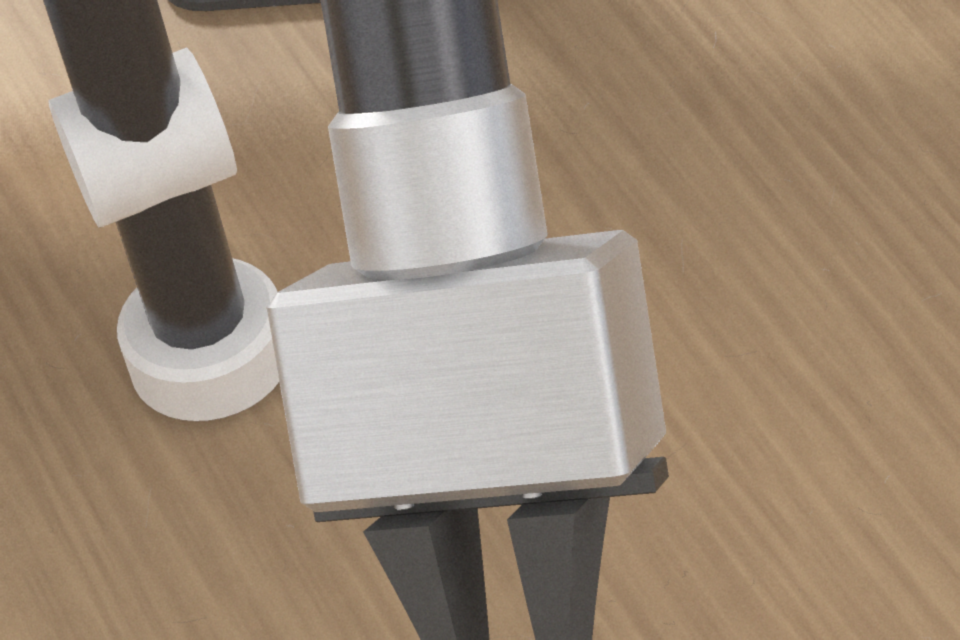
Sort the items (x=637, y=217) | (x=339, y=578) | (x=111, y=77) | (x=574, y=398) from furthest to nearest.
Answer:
(x=637, y=217)
(x=339, y=578)
(x=111, y=77)
(x=574, y=398)

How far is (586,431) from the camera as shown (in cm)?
67.9

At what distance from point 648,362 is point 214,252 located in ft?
1.67

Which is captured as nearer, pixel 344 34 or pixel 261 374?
pixel 344 34

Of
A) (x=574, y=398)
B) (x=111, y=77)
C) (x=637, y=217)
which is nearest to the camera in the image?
(x=574, y=398)

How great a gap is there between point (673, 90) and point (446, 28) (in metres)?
0.67

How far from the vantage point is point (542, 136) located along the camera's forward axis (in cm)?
133.0

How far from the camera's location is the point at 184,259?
3.870ft

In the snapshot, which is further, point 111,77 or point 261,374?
point 261,374

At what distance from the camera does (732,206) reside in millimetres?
1284

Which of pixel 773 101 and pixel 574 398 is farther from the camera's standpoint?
pixel 773 101

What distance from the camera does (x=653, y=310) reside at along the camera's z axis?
1249 millimetres

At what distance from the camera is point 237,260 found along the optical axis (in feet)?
4.12

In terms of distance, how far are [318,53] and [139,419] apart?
239mm

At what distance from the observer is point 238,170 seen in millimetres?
1341

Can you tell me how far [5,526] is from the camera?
1215 mm

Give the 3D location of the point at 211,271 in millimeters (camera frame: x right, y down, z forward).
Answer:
(-115, -21, 1194)

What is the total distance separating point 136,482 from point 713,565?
0.26 meters

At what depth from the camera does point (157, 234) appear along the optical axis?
116.6 cm

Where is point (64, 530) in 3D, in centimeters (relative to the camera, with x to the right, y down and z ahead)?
(-18.1, 9.2, 120.9)

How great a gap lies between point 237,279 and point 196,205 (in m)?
0.07

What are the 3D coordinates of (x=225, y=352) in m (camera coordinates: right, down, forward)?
(-0.112, 0.014, 1.218)

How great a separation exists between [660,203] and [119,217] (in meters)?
0.28
